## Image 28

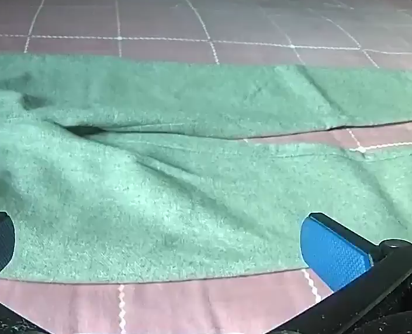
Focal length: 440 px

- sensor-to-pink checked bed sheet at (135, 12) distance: 31.4 inches
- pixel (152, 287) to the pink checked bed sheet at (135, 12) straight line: 24.4 inches
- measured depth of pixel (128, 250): 13.6 inches
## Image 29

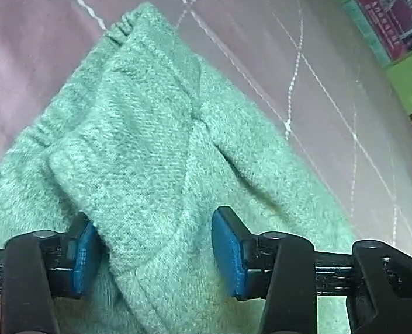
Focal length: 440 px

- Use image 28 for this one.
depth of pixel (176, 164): 18.0 inches
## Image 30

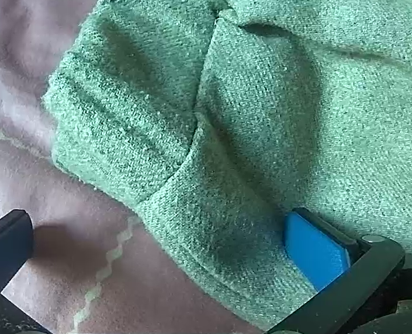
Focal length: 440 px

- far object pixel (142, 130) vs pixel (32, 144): pixel (32, 144)
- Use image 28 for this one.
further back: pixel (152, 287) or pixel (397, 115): pixel (397, 115)
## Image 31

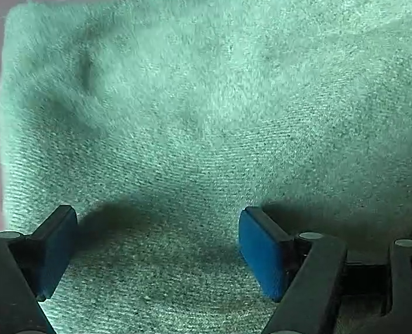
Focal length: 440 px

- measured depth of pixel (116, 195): 6.7 inches
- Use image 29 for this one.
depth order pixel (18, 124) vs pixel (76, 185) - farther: pixel (18, 124)
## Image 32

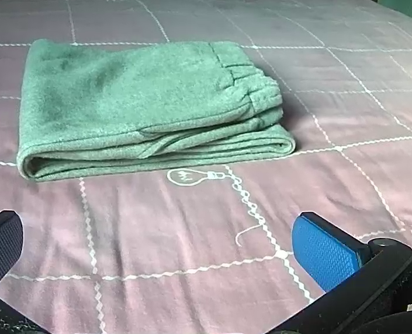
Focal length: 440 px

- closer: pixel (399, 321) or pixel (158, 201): pixel (399, 321)
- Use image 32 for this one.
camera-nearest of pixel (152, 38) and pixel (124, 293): pixel (124, 293)
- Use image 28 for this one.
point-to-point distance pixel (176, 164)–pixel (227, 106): 6.0 inches
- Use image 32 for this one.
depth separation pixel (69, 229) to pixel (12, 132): 4.2 inches
